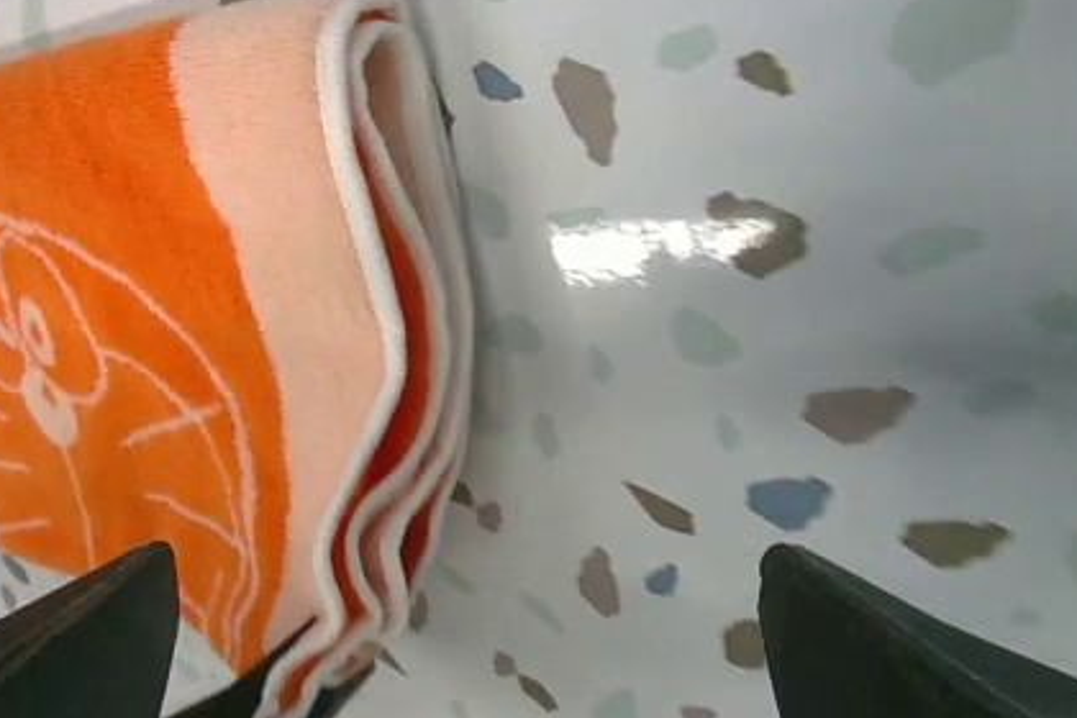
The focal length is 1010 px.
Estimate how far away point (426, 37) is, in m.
0.207
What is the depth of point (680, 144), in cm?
18.6
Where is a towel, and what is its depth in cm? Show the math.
Position in the image: (134, 280)
Opposite edges: (57, 53), (221, 654)
Apparent size = √((221 - 57)² + (654 - 53)²) = 623 px
Physical size ≈ 17.4 cm
Distance = focal length × physical size / apparent size = 1010 × 17.4 / 623 = 28.2 cm
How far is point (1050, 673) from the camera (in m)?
0.095
